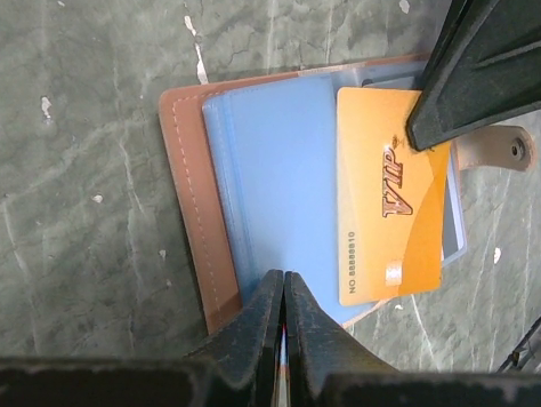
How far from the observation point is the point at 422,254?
19.1cm

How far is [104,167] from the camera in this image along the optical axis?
4.95 inches

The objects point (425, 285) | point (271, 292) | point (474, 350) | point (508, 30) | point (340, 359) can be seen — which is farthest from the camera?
point (474, 350)

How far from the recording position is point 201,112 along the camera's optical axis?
0.429ft

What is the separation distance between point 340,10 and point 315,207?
0.08 metres

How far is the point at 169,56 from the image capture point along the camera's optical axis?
13.7 cm

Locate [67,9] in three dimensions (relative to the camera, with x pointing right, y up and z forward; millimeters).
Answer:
(-53, 50, 120)

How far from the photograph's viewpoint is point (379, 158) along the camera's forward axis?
0.582ft

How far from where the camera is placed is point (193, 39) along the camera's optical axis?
0.467ft

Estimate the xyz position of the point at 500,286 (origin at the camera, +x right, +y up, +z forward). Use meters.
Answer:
(0.147, -0.053, 0.276)

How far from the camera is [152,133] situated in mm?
134

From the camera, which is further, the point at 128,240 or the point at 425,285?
the point at 425,285

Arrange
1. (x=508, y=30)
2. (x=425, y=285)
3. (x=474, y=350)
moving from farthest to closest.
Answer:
(x=474, y=350) > (x=425, y=285) > (x=508, y=30)

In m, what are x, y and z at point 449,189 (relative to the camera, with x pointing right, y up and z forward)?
(0.085, 0.007, 0.210)

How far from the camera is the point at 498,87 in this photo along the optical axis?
0.17 metres

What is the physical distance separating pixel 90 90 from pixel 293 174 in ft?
0.22

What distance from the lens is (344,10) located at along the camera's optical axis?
0.18m

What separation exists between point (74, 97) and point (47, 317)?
0.06 metres

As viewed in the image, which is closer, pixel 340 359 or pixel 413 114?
pixel 340 359

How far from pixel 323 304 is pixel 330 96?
0.08 m

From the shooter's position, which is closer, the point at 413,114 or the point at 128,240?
the point at 128,240

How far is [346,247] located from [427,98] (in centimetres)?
6.6

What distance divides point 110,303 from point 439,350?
0.593 ft
